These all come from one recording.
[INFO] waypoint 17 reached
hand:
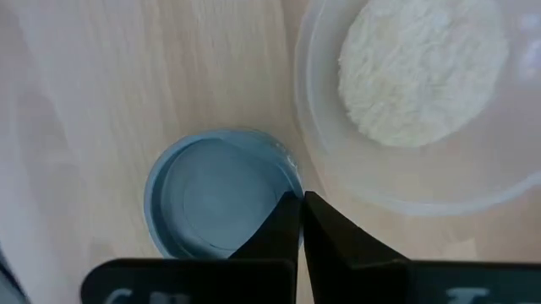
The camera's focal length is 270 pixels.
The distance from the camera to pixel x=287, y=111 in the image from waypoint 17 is 13.7 cm.
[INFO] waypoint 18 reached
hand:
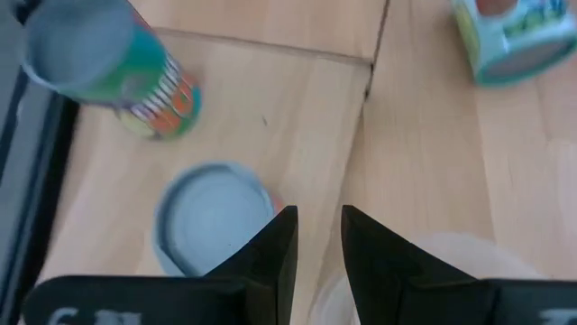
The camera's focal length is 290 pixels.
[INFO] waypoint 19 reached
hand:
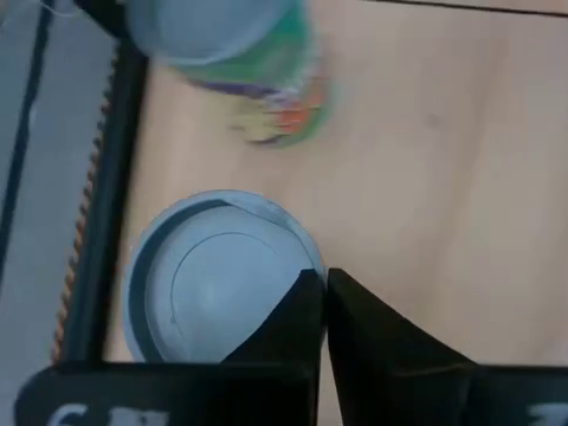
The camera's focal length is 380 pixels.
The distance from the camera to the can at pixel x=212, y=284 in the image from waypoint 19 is 11.2 cm.
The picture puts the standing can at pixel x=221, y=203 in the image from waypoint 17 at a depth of 12.0 cm.
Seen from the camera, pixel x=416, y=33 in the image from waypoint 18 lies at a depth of 26.6 cm.
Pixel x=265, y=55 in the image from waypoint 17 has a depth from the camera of 13.0 cm.
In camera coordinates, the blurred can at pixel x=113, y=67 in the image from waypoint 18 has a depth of 14.9 cm.
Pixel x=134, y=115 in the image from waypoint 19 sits 29.0 cm from the camera.
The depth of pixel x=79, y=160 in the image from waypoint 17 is 14.9 cm.
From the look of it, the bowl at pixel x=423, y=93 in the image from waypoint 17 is 16.3 cm from the camera.
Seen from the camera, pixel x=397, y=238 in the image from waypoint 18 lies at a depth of 7.8 cm.
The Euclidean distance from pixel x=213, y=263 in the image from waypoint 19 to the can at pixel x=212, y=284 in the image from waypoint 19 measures 0.6 cm.
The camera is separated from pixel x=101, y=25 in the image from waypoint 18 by 16.2 cm.
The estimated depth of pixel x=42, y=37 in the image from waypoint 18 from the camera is 16.0 cm.
